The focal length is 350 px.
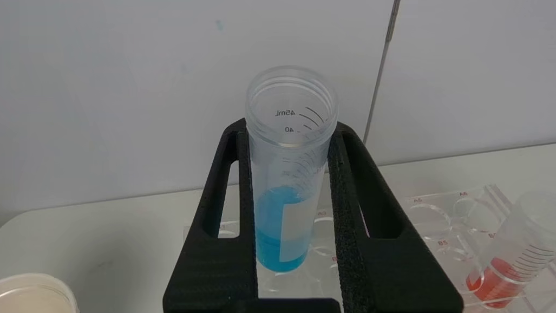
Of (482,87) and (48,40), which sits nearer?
(48,40)

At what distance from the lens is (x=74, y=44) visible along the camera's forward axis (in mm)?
240

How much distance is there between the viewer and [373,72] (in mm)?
309

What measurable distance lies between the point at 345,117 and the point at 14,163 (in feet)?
1.020

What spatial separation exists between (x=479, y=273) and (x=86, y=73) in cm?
31.4

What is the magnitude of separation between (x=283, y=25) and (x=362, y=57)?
76 mm

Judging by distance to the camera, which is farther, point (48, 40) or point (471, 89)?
point (471, 89)

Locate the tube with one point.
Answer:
(284, 186)

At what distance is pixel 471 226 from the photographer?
0.258 meters

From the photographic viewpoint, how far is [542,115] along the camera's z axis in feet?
1.293

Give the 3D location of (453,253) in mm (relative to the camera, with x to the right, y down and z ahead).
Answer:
(120, 66, 248)

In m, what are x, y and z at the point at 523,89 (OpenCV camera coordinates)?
(0.246, -0.068, 0.359)

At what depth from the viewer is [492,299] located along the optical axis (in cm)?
23.9

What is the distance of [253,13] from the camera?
0.250 meters

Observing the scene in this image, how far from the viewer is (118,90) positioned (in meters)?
0.273

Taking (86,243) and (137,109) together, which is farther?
(86,243)

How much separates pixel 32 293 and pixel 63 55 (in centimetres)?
16.3

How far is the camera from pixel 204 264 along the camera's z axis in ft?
0.242
